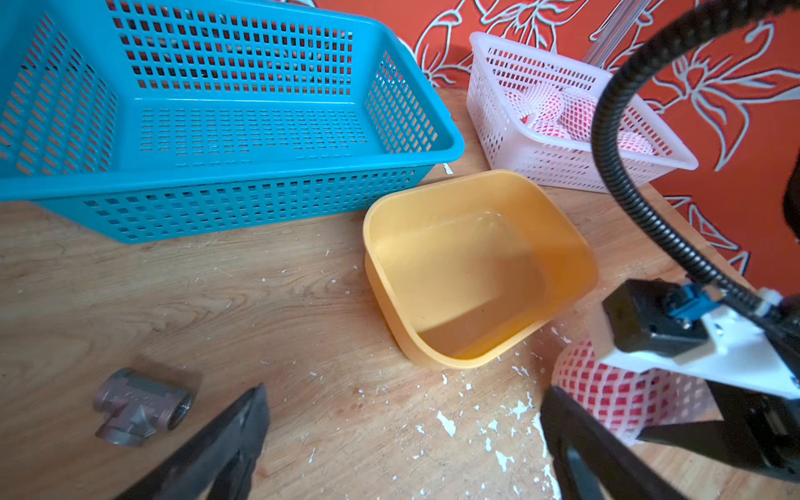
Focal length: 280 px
In its own frame, the gripper should go toward the pipe fitting near (138, 406) by 16.7 cm left and 7.7 cm down.
The along-axis distance from the fingertips to the pipe fitting near (138, 406) works out to 5.0 cm.
Along the gripper's pointing direction, the larger basket near (217, 217) lies ahead of the fingertips by 16.5 cm.
Counting only the direction the gripper points, the tub near (436, 357) is ahead of the jaw tips by 8.2 cm.
